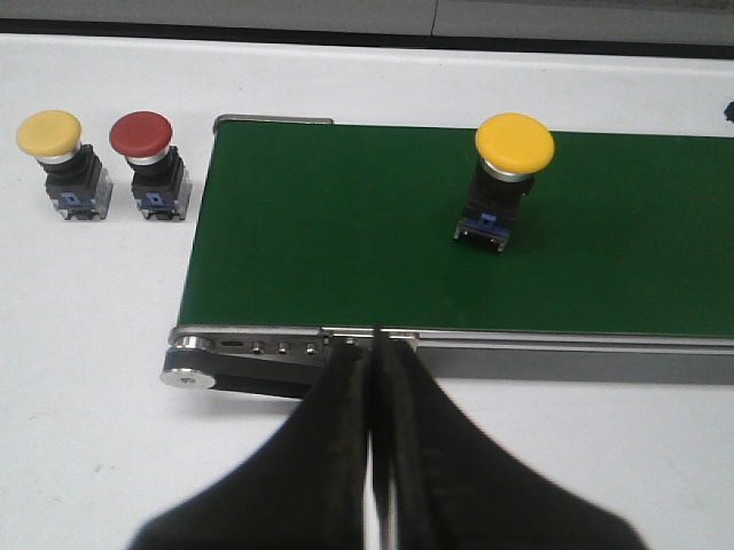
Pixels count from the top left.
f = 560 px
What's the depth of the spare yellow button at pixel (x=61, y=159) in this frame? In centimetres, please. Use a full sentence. In camera coordinates, the spare yellow button at pixel (x=61, y=159) has a depth of 36.3 cm.
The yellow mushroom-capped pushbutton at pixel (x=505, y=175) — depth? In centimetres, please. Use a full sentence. Along the camera's viewing axis, the yellow mushroom-capped pushbutton at pixel (x=505, y=175) is 28.9 cm out.
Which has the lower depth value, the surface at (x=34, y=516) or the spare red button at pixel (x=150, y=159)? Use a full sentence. Comparing the surface at (x=34, y=516) with the spare red button at pixel (x=150, y=159), the nearer to the camera is the surface at (x=34, y=516).
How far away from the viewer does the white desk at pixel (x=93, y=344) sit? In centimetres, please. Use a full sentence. From the lens, the white desk at pixel (x=93, y=344) is about 36.2 cm away.
